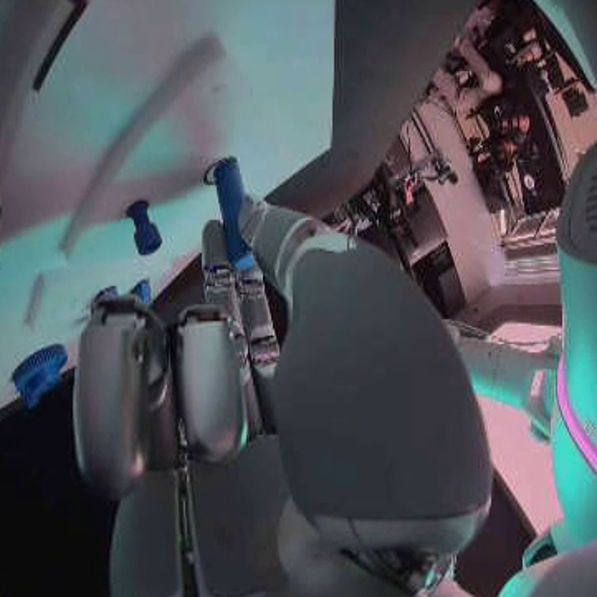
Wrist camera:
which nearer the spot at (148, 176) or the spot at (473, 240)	the spot at (148, 176)
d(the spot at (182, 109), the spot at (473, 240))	322.1 cm
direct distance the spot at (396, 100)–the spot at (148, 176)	22.9 cm
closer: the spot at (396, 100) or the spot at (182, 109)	the spot at (182, 109)
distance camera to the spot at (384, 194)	56.8 cm
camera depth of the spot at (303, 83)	10.2 cm
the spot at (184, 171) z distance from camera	9.8 cm
